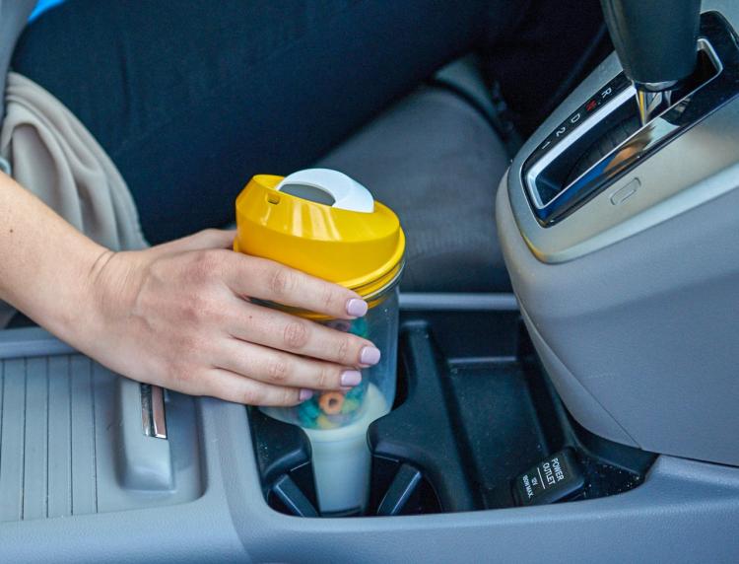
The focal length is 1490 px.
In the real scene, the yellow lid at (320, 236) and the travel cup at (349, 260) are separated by 2.4 centimeters, point to point.
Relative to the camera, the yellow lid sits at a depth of 80.8 centimeters.
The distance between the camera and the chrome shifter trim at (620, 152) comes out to 79.1 centimeters.
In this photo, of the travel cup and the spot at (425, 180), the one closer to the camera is the travel cup.
